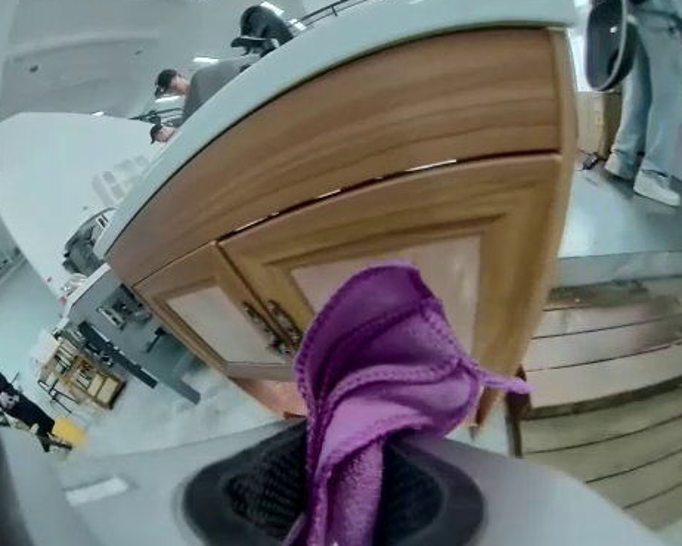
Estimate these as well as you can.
- In the actual world, the point at (433, 239) is how far from the wooden sink cabinet located at (353, 157), in m?
- 0.087 metres
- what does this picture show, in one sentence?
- a gripper's view of a purple cloth it's holding in front of a wooden cabinet in a large, bright room.
- Which is closer: the point at (179, 332), the wooden sink cabinet located at (353, 157)?
- The wooden sink cabinet located at (353, 157)
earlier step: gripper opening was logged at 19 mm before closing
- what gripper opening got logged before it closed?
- it was logged at 19 mm.
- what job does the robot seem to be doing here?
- probably wiping with a cloth
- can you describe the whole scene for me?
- a dark gripper holds a purple cloth up in front of a wooden cabinet with a pale countertop. the wide view bends the edges, and there are a couple of people in dark caps behind the counter, plus someone's legs in jeans and white shoes at the upper right. the room is big and bright, with tables and other gear off to the left and wooden slats at the lower right.
- Give me the depth of the point at (461, 179). In m, please.
- 0.140 metres
